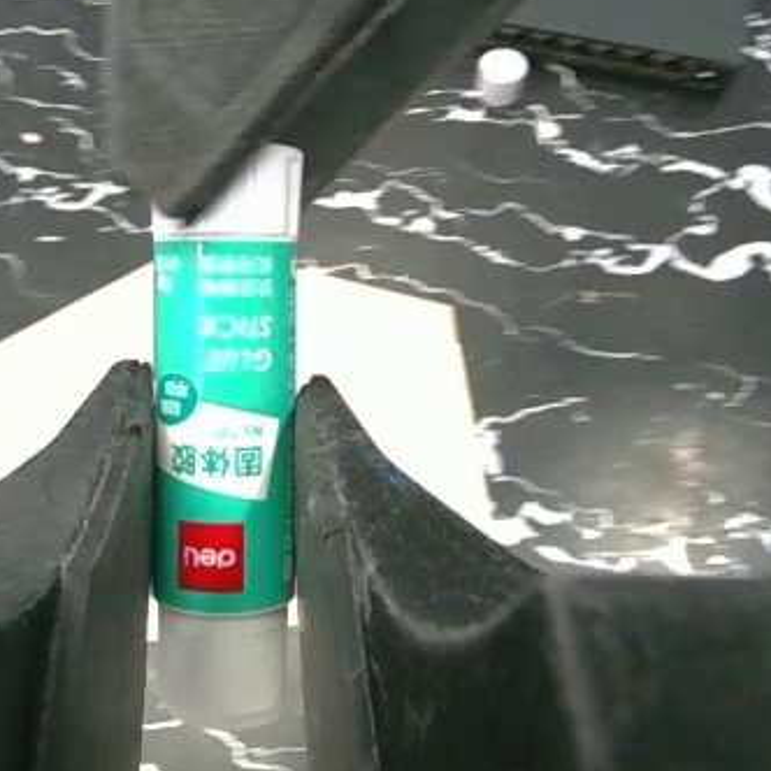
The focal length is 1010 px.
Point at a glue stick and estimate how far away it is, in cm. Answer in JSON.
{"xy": [221, 305], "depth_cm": 12.5}
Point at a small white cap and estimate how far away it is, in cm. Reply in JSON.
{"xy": [221, 653], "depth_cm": 12.7}
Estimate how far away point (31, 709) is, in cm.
5.9
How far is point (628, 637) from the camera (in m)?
0.033
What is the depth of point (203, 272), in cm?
12.5
